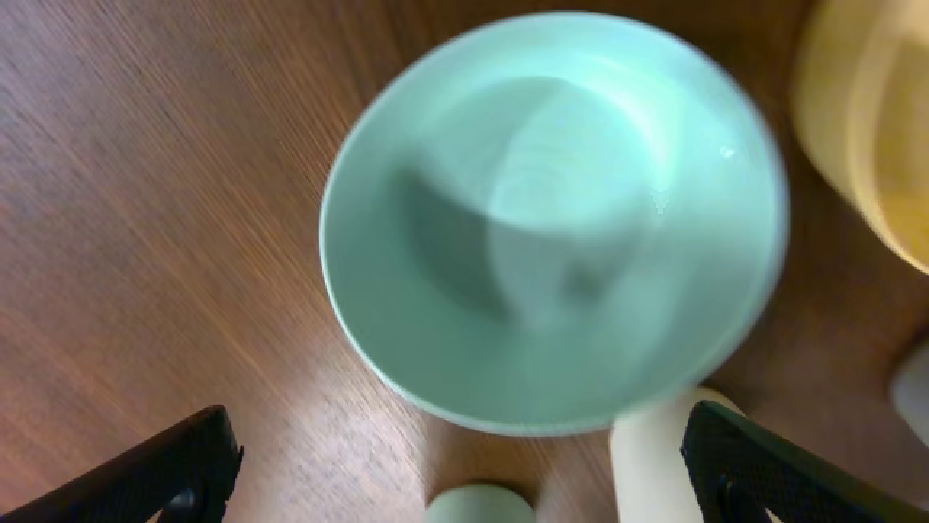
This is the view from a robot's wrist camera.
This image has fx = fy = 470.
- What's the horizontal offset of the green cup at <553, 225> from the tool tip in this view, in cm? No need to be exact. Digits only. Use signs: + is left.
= -3
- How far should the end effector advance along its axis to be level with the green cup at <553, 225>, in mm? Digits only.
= 87
